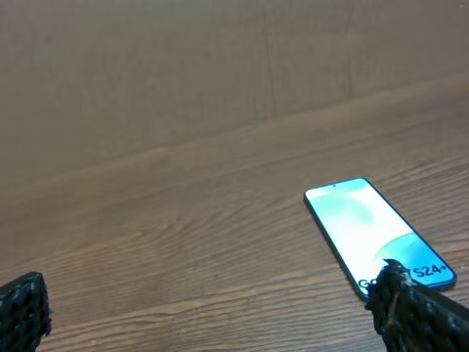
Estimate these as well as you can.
| the phone @ 371,236 sideways correction | right 16 cm |
| TCP to the phone @ 371,236 along tool axis | 17 cm |
